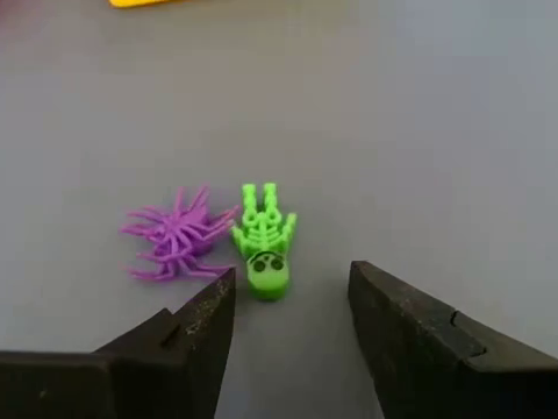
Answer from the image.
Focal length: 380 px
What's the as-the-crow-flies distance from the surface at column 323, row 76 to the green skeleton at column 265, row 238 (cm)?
8.6 cm
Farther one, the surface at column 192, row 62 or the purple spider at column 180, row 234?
the surface at column 192, row 62
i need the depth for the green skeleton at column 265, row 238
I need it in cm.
10.5 cm
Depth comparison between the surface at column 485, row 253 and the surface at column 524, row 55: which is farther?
the surface at column 524, row 55
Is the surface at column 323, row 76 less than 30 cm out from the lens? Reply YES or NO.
YES
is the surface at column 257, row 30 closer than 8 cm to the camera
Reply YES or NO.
NO
